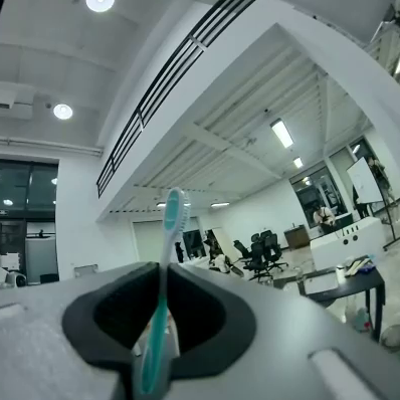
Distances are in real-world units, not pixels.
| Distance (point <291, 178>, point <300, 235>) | 2.10 m |
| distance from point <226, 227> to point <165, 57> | 6.44 m |
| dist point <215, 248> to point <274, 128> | 4.77 m |
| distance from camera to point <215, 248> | 5.86 m |
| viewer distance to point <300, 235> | 5.13 m |
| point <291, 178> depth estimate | 5.59 m |
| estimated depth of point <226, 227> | 6.91 m |
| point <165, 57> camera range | 2.03 m |
